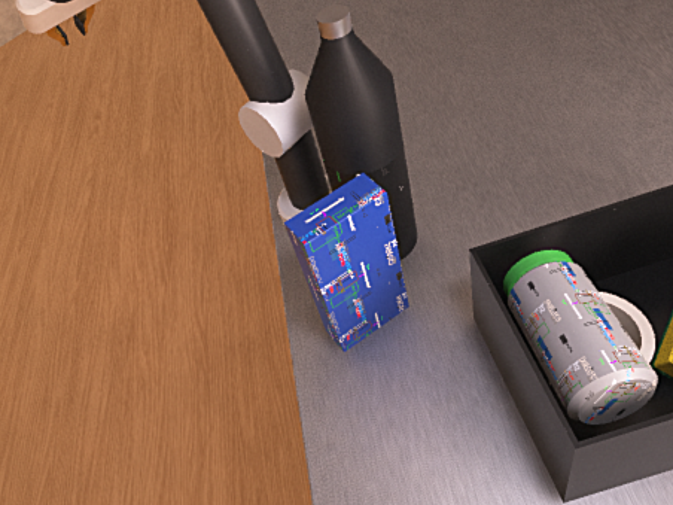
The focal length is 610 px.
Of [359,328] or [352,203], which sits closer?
[352,203]

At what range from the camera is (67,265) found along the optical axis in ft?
6.78

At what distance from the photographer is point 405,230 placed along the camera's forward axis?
716 mm

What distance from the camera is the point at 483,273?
565 mm

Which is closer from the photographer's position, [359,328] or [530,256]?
[530,256]

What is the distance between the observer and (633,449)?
48.4cm

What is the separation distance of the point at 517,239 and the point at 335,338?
22.2 centimetres

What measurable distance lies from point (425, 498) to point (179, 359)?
127.9 cm

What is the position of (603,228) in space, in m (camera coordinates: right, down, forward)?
(0.258, -0.023, 0.605)

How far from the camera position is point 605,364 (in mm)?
475

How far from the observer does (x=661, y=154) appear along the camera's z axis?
76.9cm

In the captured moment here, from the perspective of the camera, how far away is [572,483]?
0.51 meters

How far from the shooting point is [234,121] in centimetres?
239.3

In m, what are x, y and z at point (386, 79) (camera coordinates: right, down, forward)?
(0.047, -0.163, 0.577)

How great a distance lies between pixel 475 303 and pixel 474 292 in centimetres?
1.5

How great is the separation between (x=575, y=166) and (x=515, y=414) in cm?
34.6
